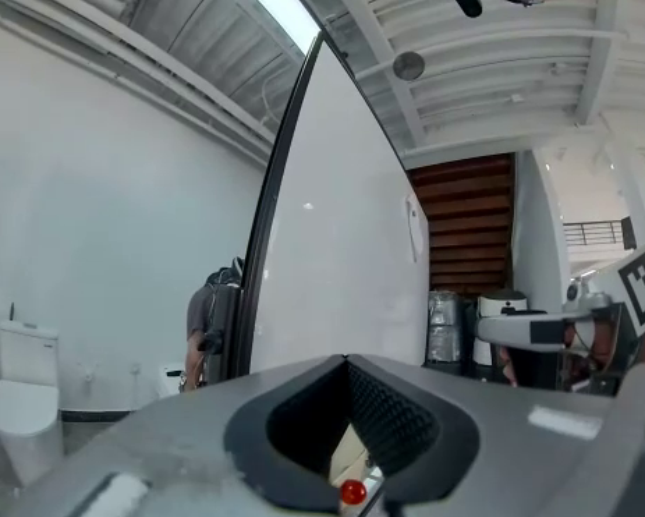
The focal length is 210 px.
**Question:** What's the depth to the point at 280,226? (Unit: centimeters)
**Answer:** Approximately 26 centimeters.

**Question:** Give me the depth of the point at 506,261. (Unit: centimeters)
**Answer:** It's about 231 centimeters away.

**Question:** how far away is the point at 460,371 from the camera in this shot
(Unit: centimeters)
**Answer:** It's roughly 188 centimeters from the lens.

